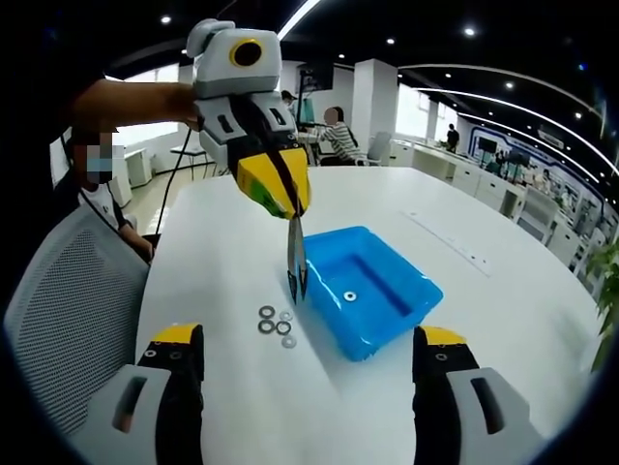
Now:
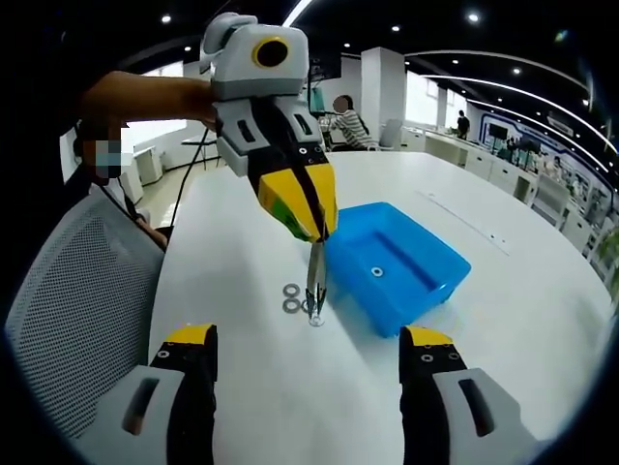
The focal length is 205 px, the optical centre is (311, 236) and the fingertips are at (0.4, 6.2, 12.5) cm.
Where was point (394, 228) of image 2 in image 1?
[369, 252]
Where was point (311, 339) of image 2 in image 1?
[285, 360]
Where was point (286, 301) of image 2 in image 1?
[262, 322]
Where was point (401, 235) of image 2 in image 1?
[377, 259]
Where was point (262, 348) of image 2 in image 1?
[239, 366]
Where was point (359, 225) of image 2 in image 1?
[336, 248]
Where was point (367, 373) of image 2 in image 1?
[336, 396]
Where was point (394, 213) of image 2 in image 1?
[370, 238]
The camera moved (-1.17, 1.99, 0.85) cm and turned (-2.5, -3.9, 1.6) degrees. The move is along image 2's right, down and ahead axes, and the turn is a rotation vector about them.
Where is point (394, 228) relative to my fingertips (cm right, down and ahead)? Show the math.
Match in image 1: (369, 252)
Lens distortion: too large to triangulate
Estimated depth ≈ 28.2 cm
Right of the camera ≈ 12.1 cm
Down from the camera ≈ -1.2 cm
From the fingertips = (right, down, depth) - fingertips = (12.1, -1.2, 28.2) - (0.4, 6.2, 12.5) = (11.7, -7.4, 15.7) cm
Between the fingers? no
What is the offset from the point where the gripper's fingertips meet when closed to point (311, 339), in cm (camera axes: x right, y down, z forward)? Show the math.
Match in image 1: (285, 360)
Lens distortion: too large to triangulate
Estimated depth ≈ 17.4 cm
Right of the camera ≈ 0.1 cm
Down from the camera ≈ 9.6 cm
From the fingertips = (right, down, depth) - fingertips = (0.1, 9.6, 17.4) - (0.4, 6.2, 12.5) = (-0.3, 3.4, 4.9) cm
Between the fingers? no
